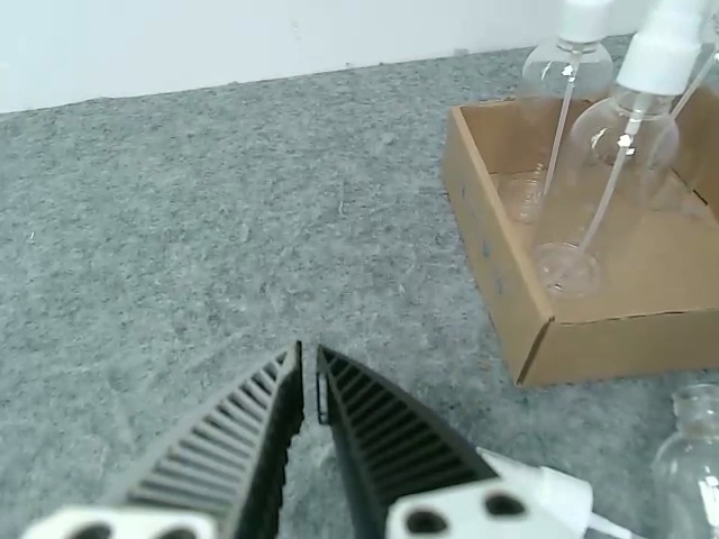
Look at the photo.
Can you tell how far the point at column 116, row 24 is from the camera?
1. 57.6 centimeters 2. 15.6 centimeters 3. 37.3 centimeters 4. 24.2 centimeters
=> 3. 37.3 centimeters
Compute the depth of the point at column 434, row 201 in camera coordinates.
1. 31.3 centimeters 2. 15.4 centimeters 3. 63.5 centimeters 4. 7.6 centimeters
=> 1. 31.3 centimeters
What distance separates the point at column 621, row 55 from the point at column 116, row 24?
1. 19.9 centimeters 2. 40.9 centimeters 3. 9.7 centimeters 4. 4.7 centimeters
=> 2. 40.9 centimeters
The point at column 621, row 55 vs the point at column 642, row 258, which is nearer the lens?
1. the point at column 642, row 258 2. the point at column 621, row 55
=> 1. the point at column 642, row 258
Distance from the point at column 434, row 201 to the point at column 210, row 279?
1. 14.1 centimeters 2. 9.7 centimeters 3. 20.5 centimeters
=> 1. 14.1 centimeters
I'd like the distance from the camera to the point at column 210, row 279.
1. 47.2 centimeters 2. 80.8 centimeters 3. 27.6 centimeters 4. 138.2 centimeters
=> 3. 27.6 centimeters
